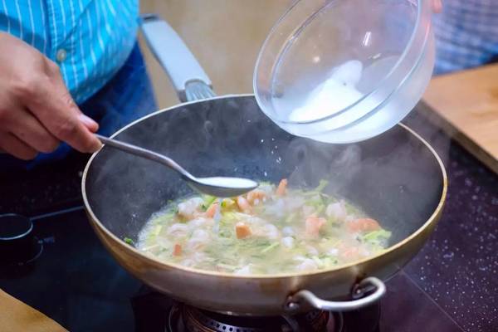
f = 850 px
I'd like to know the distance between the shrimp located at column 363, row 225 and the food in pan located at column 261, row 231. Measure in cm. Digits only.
9.4
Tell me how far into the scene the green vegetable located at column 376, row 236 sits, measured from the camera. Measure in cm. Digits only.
77.7
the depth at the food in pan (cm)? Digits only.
78.7
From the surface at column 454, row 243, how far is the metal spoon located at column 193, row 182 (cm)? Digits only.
26.3
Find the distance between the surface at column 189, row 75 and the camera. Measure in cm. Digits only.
83.4
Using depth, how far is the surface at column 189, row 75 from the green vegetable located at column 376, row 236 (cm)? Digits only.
23.8
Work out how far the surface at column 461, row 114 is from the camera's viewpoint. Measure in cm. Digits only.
95.6
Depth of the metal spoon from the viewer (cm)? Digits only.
72.1
